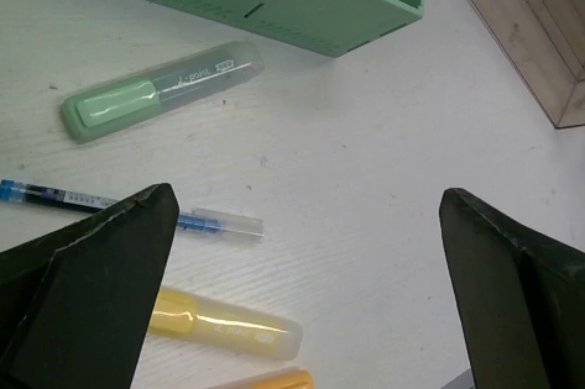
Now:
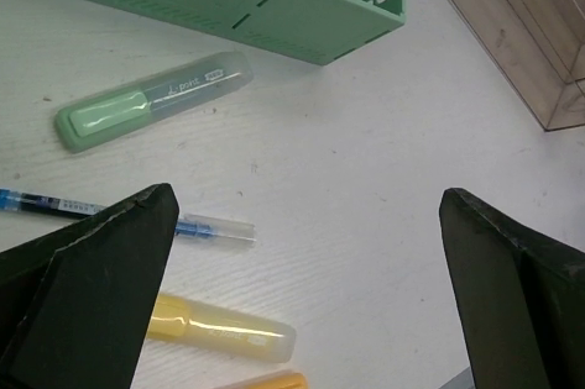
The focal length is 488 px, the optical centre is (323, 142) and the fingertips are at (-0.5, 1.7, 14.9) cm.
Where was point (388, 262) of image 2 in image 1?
[396, 259]
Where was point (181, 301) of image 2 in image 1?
[187, 297]
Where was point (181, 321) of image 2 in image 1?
[188, 316]
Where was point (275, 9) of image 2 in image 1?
out of view
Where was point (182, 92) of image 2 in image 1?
[192, 82]
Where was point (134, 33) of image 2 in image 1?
[143, 21]
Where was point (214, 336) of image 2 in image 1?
[220, 332]
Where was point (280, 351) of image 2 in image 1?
[286, 348]
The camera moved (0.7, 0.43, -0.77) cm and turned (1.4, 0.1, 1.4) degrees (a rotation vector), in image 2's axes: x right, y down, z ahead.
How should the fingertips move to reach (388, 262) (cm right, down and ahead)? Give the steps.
Same point in image 1: (396, 259)
Lens distortion: small
With the camera's turn undone = (396, 259) rotated by (-1.4, -0.1, -1.4) degrees = (399, 270)
Shift in x = 399 - 388 = 11 px
Pixels from centre = 399 - 323 = 76 px
Depth = (focal length * move right - pixels from centre * move ahead) / shift = (488 * 0.7 - 76 * (-0.77)) / 11 = (341.6 - (-58.52)) / 11 = 400.12 / 11 = 36.4 cm
Right of the camera = (x - centre x) * depth / focal length = (388 - 323) * 36.4 / 488 = 4.8 cm
Down from the camera = (y - centre y) * depth / focal length = (262 - 142) * 36.4 / 488 = 9.0 cm
Offset = (right, down, depth) - fingertips = (4.8, 9.0, 36.4) - (-0.5, 1.7, 14.9) = (5.3, 7.3, 21.5) cm
If I closed now, would that point be between the fingertips? no
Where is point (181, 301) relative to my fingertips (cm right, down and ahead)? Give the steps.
Same point in image 1: (187, 297)
Lens distortion: small
With the camera's turn undone = (187, 297) rotated by (-1.4, -0.1, -1.4) degrees = (189, 314)
Shift in y = 314 - 301 = 13 px
Pixels from centre = 314 - 142 = 172 px
Depth = (focal length * move down - pixels from centre * move ahead) / shift = (488 * 0.43 - 172 * (-0.77)) / 13 = (209.84 - (-132.44)) / 13 = 342.28 / 13 = 26.3 cm
Right of the camera = (x - centre x) * depth / focal length = (181 - 323) * 26.3 / 488 = -7.7 cm
Down from the camera = (y - centre y) * depth / focal length = (301 - 142) * 26.3 / 488 = 8.6 cm
Offset = (right, down, depth) - fingertips = (-7.7, 8.6, 26.3) - (-0.5, 1.7, 14.9) = (-7.2, 6.9, 11.4) cm
If I closed now, would that point be between the fingertips? no
